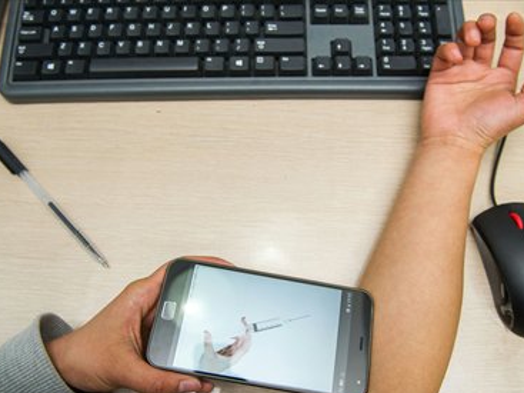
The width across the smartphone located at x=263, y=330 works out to 8.5 cm.
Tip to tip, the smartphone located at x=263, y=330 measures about 16.5 cm.
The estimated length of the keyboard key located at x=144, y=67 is 9.9 cm.
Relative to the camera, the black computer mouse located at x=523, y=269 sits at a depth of 50.6 cm.
